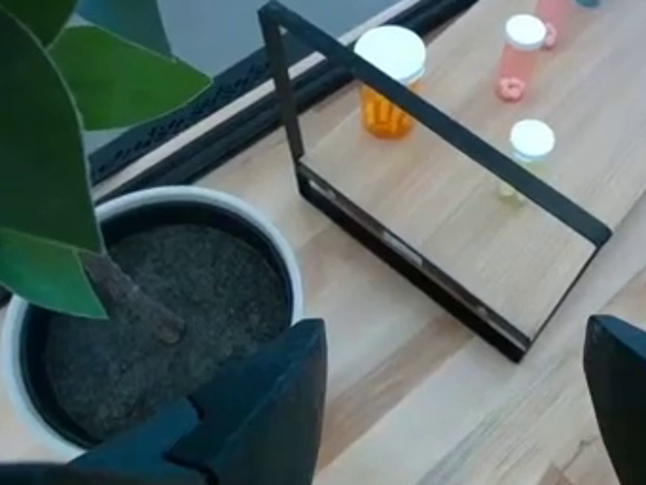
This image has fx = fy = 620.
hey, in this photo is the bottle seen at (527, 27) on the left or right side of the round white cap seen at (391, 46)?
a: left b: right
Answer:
b
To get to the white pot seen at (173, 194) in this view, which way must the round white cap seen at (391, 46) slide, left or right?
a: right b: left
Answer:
b
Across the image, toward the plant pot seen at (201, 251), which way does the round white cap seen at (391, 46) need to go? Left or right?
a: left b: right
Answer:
a
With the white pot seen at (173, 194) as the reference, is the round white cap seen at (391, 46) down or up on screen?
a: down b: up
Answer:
b
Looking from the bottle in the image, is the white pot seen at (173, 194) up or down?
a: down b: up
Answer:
a
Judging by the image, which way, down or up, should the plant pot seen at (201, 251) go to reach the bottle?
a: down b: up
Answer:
b
